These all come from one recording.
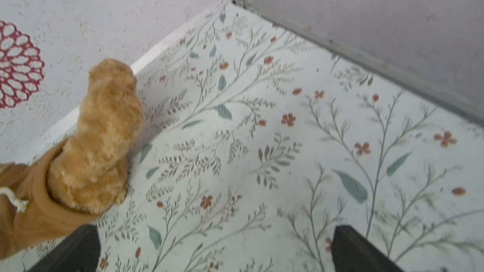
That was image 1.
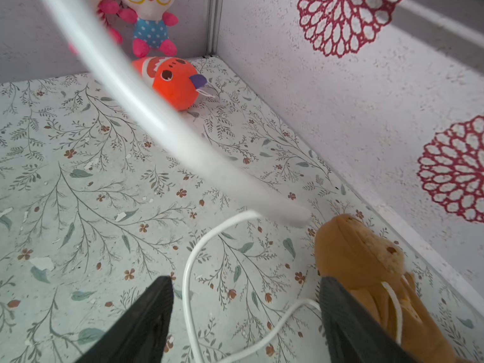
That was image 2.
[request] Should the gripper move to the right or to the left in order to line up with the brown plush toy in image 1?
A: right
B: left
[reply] B: left
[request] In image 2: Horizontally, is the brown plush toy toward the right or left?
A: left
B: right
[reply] B: right
